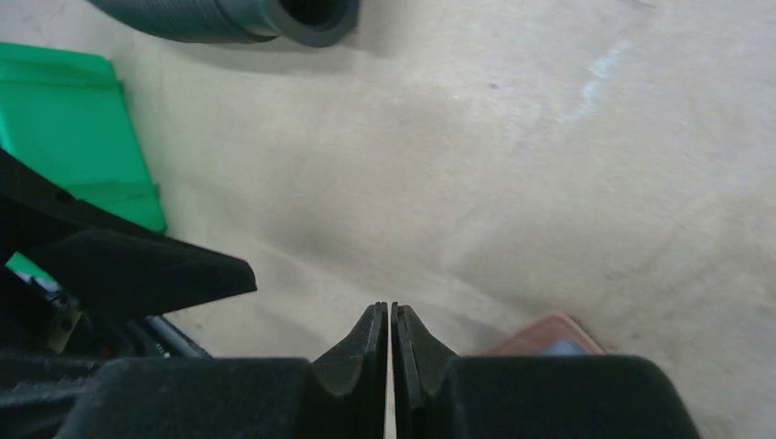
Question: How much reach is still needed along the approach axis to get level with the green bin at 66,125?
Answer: About 15.8 centimetres

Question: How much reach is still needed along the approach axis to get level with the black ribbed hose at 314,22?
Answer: About 8.7 centimetres

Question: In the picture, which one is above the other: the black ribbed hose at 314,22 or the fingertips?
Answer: The black ribbed hose at 314,22

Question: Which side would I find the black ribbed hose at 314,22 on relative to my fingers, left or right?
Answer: Left

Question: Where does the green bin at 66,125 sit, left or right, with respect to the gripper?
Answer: Left

